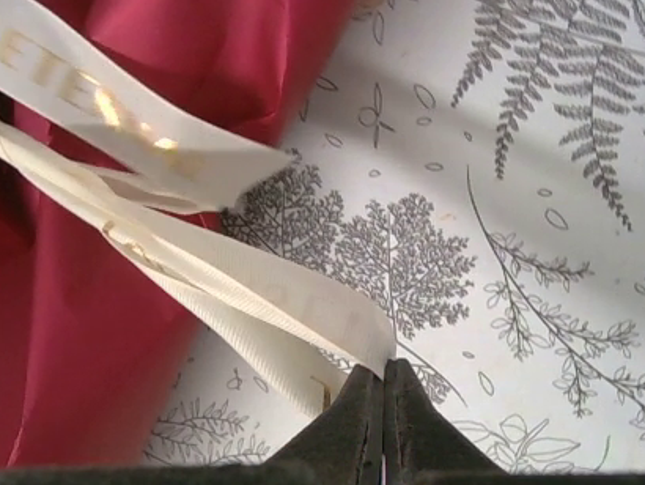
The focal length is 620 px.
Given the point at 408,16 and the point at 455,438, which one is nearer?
the point at 455,438

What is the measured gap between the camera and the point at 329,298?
0.456 feet

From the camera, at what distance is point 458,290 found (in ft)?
0.674

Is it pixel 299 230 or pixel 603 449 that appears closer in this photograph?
pixel 603 449

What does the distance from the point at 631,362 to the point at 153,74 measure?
0.164 m

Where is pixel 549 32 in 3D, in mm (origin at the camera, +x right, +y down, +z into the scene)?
(70, -65, 188)

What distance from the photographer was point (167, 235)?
14.9 centimetres

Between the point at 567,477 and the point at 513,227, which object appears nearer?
the point at 567,477

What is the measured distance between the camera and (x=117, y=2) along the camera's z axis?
0.562 feet

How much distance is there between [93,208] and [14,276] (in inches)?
3.65

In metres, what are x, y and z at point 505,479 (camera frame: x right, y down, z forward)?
(0.010, 0.013, 0.033)

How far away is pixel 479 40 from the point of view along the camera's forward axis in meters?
0.198

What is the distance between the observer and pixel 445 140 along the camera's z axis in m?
0.205

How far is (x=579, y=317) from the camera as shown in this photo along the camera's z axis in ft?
0.617

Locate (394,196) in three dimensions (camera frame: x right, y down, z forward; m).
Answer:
(0.025, -0.016, 0.214)

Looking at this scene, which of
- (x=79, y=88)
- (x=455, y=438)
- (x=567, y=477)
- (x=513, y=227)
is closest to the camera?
(x=567, y=477)

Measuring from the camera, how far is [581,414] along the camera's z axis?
18.9cm

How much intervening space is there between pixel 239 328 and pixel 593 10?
0.140 metres

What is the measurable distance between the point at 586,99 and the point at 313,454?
0.148 meters

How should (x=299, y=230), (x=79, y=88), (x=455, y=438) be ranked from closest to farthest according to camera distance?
(x=455, y=438)
(x=79, y=88)
(x=299, y=230)

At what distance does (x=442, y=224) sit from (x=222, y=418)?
0.120 meters

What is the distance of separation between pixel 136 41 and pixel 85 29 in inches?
0.59

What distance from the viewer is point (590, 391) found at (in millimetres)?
187
